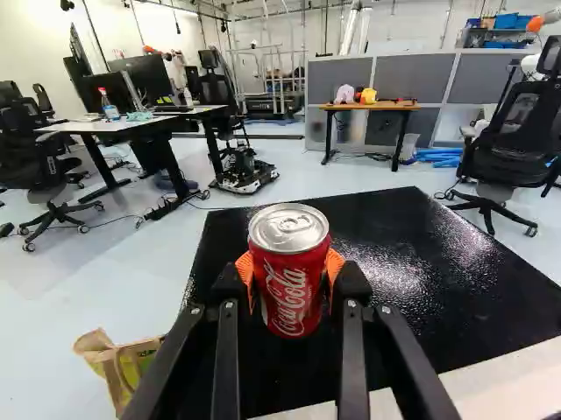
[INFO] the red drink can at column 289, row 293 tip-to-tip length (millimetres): 116
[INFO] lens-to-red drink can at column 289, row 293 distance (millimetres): 151
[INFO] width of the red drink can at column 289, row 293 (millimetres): 50
